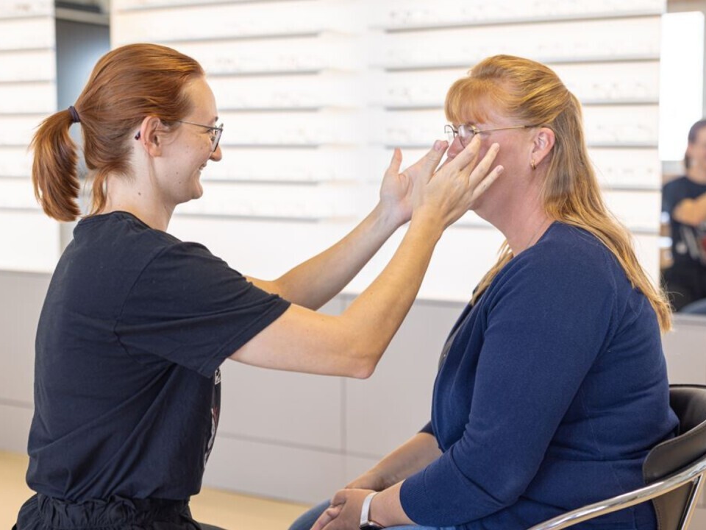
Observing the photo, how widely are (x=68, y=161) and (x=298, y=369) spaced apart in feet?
2.03

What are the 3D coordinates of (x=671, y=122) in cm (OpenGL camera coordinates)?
(183, 82, -557)

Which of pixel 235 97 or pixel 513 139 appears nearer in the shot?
pixel 513 139

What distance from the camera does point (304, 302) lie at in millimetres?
2336

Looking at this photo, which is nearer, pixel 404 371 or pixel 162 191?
pixel 162 191

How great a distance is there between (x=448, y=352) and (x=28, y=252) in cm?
354

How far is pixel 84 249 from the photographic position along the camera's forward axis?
1722 mm

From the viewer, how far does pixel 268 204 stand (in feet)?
13.6

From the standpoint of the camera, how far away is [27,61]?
15.6ft

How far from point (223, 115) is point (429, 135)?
38.9 inches

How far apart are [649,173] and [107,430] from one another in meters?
2.40

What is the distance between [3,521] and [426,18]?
8.61 feet

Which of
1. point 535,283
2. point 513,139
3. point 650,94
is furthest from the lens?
point 650,94

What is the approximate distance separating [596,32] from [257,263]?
1704mm

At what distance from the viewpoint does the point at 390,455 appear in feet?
6.96

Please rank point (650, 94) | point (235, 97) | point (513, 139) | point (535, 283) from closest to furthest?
point (535, 283)
point (513, 139)
point (650, 94)
point (235, 97)

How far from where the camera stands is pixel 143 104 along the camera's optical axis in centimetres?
180

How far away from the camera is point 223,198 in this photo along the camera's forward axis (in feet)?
14.0

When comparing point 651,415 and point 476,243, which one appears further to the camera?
point 476,243

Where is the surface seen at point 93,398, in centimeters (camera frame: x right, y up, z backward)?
(-46, -24, -173)

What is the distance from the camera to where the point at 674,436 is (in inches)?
72.7

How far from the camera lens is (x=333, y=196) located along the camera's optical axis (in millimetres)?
4024

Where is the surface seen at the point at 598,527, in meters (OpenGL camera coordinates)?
(0.43, -0.46, -1.70)
